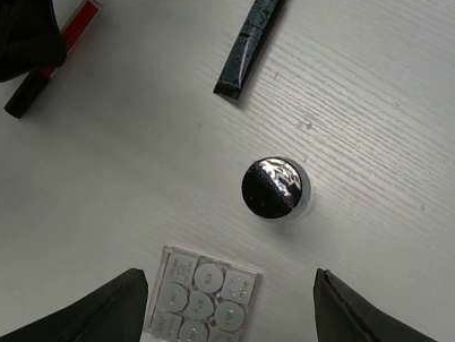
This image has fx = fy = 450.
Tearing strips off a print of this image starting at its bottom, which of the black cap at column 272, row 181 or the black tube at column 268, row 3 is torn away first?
the black cap

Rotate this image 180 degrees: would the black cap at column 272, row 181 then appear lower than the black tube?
no

